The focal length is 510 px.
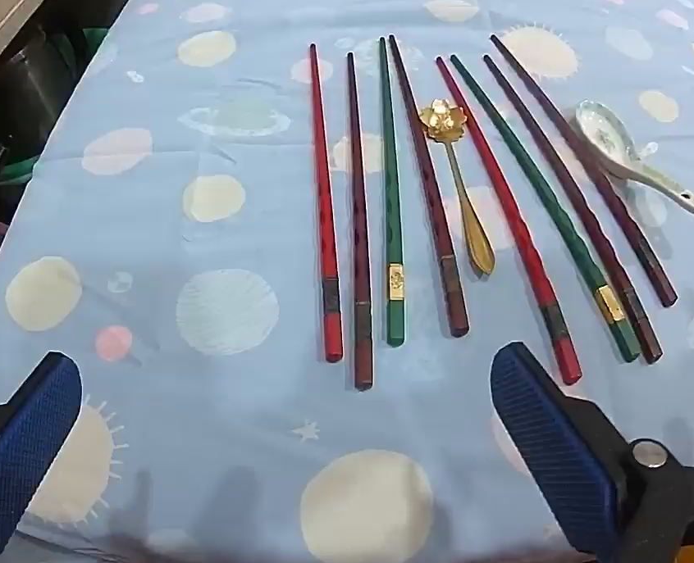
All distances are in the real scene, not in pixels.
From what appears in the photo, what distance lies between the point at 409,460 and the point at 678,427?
13.1 centimetres

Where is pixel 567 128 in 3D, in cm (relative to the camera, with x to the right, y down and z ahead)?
(14.3, -9.2, 29.0)

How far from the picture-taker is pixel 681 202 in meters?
0.22

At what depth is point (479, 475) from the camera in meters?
0.19

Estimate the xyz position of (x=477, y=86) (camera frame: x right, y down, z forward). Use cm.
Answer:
(9.0, -12.7, 31.1)

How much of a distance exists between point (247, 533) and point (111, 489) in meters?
0.06

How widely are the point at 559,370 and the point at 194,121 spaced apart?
0.842 feet

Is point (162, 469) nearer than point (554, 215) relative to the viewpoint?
Yes

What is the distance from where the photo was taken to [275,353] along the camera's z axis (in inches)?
8.74

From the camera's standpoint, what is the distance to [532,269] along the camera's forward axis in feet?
0.78

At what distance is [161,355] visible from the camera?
22.0cm

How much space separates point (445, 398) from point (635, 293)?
0.367 feet

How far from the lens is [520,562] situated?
0.579 ft

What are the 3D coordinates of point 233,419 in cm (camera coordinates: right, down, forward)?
(-4.7, 6.0, 20.6)

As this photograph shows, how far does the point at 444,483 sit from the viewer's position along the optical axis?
19.2 cm

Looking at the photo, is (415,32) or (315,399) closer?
(315,399)

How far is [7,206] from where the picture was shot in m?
0.50

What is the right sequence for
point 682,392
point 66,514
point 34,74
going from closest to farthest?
point 66,514 < point 682,392 < point 34,74

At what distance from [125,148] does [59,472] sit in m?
0.20

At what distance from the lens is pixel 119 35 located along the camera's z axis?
1.195 ft

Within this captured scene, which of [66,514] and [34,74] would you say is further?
[34,74]

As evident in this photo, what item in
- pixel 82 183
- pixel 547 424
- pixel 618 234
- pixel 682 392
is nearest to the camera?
pixel 547 424

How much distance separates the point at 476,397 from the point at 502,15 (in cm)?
31.2
